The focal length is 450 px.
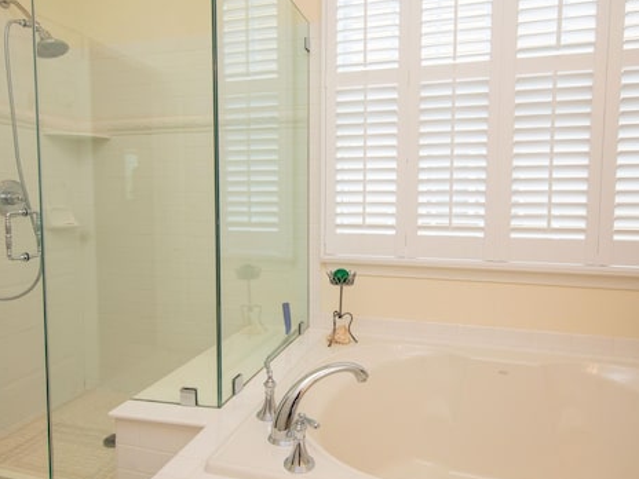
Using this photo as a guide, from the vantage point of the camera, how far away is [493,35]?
5.70ft

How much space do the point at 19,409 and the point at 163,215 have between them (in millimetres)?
1012

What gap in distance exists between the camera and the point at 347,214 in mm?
1983

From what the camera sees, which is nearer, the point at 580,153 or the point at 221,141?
the point at 221,141

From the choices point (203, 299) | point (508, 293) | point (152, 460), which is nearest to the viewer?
point (152, 460)

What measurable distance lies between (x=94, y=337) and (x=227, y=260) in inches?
41.9

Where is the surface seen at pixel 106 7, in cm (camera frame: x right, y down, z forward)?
(-96, -105, 202)

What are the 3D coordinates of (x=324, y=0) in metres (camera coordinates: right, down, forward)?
(0.02, -1.02, 1.92)

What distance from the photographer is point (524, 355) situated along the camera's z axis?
1763mm

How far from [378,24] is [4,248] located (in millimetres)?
1852

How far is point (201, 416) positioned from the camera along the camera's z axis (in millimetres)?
1289

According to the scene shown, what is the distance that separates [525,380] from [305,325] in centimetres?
92

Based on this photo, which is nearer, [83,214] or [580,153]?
[580,153]

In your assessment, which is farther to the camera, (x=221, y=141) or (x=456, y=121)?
(x=456, y=121)

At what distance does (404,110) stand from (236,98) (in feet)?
2.50

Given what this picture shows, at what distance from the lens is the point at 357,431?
1548mm

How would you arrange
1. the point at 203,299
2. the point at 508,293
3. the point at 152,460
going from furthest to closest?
the point at 508,293 > the point at 203,299 > the point at 152,460

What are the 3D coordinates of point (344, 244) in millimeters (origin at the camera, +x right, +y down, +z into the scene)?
(111, 20, 1999)

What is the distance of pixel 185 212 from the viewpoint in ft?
5.89

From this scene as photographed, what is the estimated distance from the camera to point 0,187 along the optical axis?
1.89 m

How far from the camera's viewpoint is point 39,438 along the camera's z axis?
5.95ft

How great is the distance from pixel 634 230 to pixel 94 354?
227 centimetres

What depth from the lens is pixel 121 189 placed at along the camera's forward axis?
206 centimetres
